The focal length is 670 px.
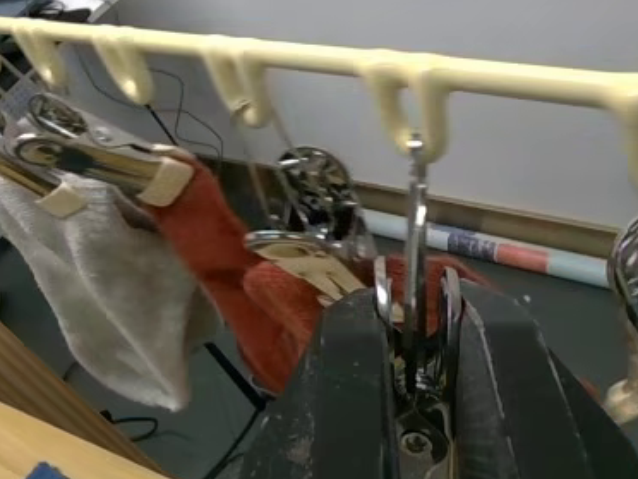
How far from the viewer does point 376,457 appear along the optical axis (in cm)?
6.4

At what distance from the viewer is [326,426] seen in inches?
2.65

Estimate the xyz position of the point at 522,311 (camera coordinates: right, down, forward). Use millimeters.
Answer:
(26, 9, 84)

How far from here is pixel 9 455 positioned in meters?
0.42

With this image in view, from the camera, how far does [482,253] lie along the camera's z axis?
1.34 m

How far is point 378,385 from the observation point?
0.238 ft

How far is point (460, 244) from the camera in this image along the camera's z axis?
1360 mm

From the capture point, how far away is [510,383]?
0.233 ft

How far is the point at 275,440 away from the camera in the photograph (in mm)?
69

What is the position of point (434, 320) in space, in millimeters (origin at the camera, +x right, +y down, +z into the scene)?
(18, 12, 100)

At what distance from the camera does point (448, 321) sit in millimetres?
92
